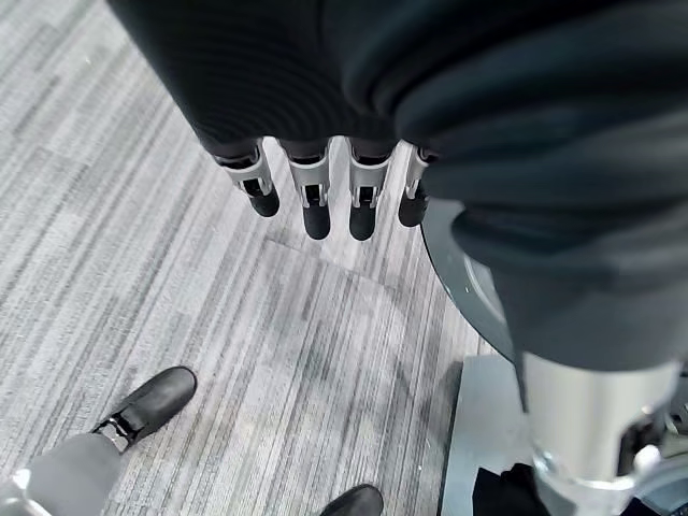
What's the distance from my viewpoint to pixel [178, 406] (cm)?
Around 47 cm
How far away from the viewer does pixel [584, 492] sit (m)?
Around 0.12 m
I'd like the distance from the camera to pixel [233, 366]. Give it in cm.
Around 51 cm
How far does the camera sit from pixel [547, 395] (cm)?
Around 9 cm
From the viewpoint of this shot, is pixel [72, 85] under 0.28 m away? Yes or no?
No
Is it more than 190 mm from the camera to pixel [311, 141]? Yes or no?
No
